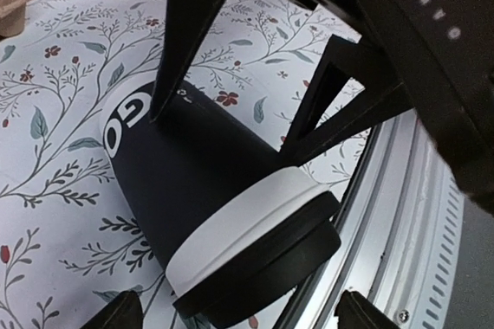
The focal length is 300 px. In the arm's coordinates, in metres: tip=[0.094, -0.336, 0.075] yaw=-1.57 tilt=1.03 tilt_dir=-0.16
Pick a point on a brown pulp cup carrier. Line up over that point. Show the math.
Brown pulp cup carrier: at (2, 20)
Where the gripper would land: (237, 309)
Error right in the image ≈ -0.212 m
Error up in the image ≈ 0.199 m
Image right, in the arm's axes = (cos(yaw), sin(yaw)) = (cos(-1.57), sin(-1.57)) = (0.001, -1.000)
Image up, in the arm's axes = (-sin(yaw), cos(yaw)) = (1.000, 0.001)
Move = error right · image right + error up · image up = -0.212 · (0.001, -1.000) + 0.199 · (1.000, 0.001) = (0.199, 0.212) m
Target = tip + move = (0.094, -0.336) + (0.199, 0.212) = (0.293, -0.124) m
Length of the move = √(0.199² + 0.212²) = 0.291 m
Already lined up (within 0.02 m)? 0.291 ≥ 0.02, so no
